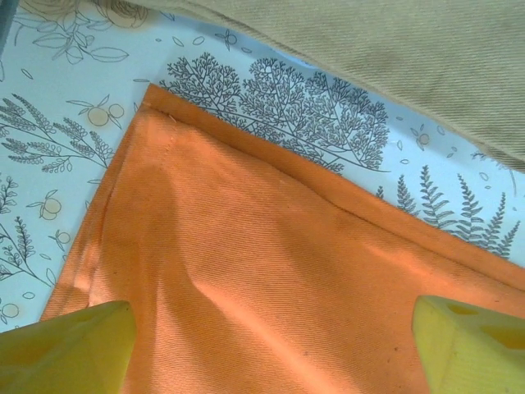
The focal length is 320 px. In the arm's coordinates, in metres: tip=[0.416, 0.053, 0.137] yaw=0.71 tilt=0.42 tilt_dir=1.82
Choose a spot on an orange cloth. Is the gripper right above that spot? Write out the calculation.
Orange cloth: at (268, 277)
Spot straight below the gripper: (236, 239)
Error right in the picture ≈ 0.020 m
Error up in the picture ≈ -0.025 m
Picture right, in the arm's axes = (cos(yaw), sin(yaw)) = (cos(0.71), sin(0.71)) = (0.758, 0.652)
Picture up, in the arm's axes = (-sin(yaw), cos(yaw)) = (-0.652, 0.758)
Move = error right * picture right + error up * picture up = 0.020 * (0.758, 0.652) + (-0.025) * (-0.652, 0.758) = (0.031, -0.006) m
Goal = tip + move = (0.416, 0.053) + (0.031, -0.006) = (0.447, 0.047) m
Length of the move = sqrt(0.031^2 + (-0.006)^2) = 0.032 m
Lined up (within 0.02 m)? 0.032 >= 0.02, so no
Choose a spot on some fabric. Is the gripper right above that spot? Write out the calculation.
Fabric: at (445, 57)
Spot straight below the gripper: (236, 239)
Error right in the picture ≈ 0.089 m
Error up in the picture ≈ 0.091 m
Picture right, in the arm's axes = (cos(yaw), sin(yaw)) = (cos(0.71), sin(0.71)) = (0.758, 0.652)
Picture up, in the arm's axes = (-sin(yaw), cos(yaw)) = (-0.652, 0.758)
Move = error right * picture right + error up * picture up = 0.089 * (0.758, 0.652) + 0.091 * (-0.652, 0.758) = (0.008, 0.127) m
Goal = tip + move = (0.416, 0.053) + (0.008, 0.127) = (0.424, 0.180) m
Length of the move = sqrt(0.008^2 + 0.127^2) = 0.127 m
Lined up (within 0.02 m)? 0.127 >= 0.02, so no
